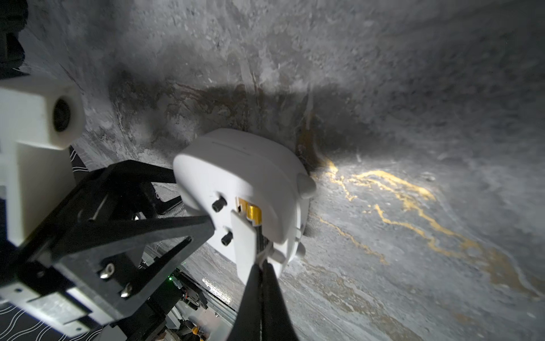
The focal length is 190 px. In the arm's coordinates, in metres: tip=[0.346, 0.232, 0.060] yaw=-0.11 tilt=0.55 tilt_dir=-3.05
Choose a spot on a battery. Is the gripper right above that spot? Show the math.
Battery: pixel (254, 213)
Where the gripper would land: (278, 253)
Error right in the picture ≈ -0.014 m
Error up in the picture ≈ 0.022 m
Picture right, in the arm's axes = (cos(yaw), sin(yaw)) = (cos(-0.11), sin(-0.11)) = (0.994, -0.110)
Picture up, in the arm's axes = (-sin(yaw), cos(yaw)) = (0.110, 0.994)
Move = error right × picture right + error up × picture up = -0.014 × (0.994, -0.110) + 0.022 × (0.110, 0.994) = (-0.011, 0.023) m
New position = tip + move = (0.346, 0.232) + (-0.011, 0.023) = (0.335, 0.255) m
Distance to move = √((-0.011)² + 0.023²) = 0.025 m
Lined up (within 0.02 m)? 0.025 ≥ 0.02, so no
